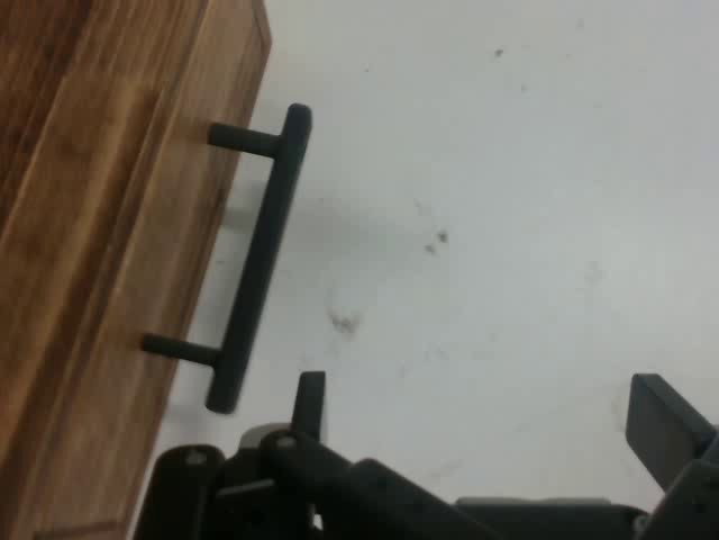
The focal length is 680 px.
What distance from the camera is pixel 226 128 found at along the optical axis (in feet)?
1.282

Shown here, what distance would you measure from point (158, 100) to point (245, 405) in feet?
0.620

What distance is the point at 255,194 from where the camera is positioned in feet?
1.492

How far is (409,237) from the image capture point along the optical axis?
44.4 cm

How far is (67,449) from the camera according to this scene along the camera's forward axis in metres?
0.297

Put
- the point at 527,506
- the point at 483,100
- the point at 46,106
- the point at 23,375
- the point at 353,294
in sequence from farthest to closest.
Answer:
1. the point at 483,100
2. the point at 353,294
3. the point at 46,106
4. the point at 23,375
5. the point at 527,506

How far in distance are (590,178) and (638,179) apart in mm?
32

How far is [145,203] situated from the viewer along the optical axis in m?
0.323

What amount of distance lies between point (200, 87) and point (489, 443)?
26.1cm

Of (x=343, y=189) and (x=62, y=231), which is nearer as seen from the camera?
(x=62, y=231)

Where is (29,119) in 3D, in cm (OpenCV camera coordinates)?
(-15.2, -6.9, 31.5)

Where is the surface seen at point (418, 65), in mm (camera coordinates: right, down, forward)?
(41, -143, 480)

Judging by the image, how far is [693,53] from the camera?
479 mm

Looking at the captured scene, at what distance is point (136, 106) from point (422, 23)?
0.247 m

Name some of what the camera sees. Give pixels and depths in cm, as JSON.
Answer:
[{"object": "handle", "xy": [260, 259], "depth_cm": 36.3}]

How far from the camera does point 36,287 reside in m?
0.292

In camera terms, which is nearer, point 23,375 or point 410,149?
point 23,375

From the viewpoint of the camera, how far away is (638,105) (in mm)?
469
